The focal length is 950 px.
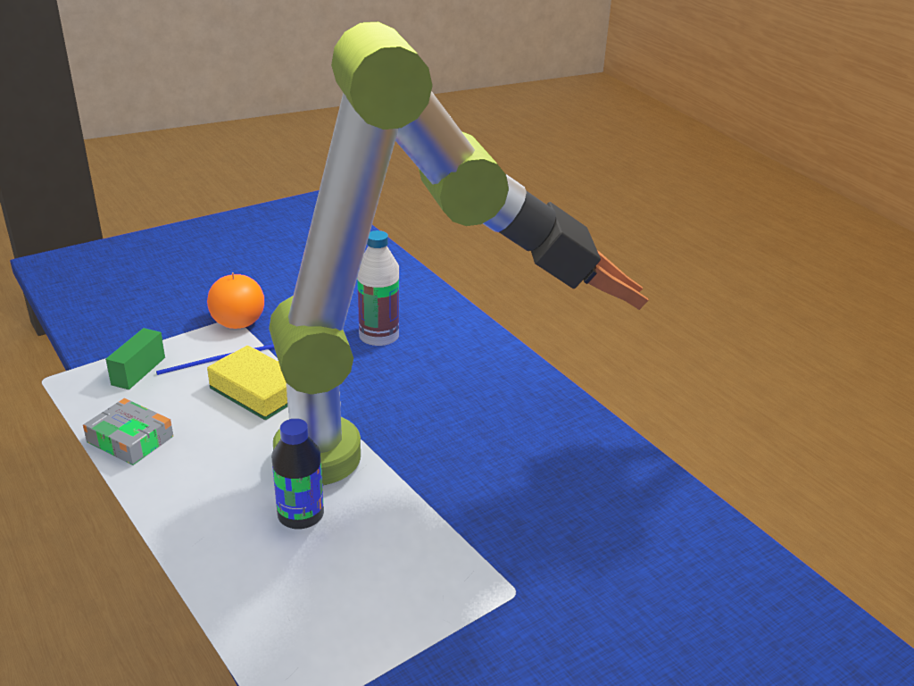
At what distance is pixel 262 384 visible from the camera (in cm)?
125.4

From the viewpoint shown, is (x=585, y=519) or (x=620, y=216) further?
(x=620, y=216)

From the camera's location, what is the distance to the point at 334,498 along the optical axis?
1126 mm

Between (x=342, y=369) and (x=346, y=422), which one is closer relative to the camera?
(x=342, y=369)

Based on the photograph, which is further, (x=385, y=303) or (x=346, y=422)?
(x=385, y=303)

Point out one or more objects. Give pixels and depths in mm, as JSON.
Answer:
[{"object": "box", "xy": [128, 430], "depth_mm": 1174}, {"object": "sponge", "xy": [250, 381], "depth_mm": 1258}]

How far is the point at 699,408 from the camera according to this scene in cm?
272.5

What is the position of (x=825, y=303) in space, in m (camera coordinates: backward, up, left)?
(-3.256, 0.137, -1.268)

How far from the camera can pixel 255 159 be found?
13.676 ft

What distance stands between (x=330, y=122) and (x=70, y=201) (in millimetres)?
1975

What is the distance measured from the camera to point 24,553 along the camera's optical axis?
2.178 m

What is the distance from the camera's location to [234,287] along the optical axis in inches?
54.75

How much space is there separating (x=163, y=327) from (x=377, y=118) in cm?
65.6

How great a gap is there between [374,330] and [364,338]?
25 mm

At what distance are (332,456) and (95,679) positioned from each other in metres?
1.098

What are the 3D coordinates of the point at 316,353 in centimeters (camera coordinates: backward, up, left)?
(-104.7, -1.1, 15.6)

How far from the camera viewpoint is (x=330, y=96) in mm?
4731

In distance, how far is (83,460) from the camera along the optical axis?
245.5 centimetres
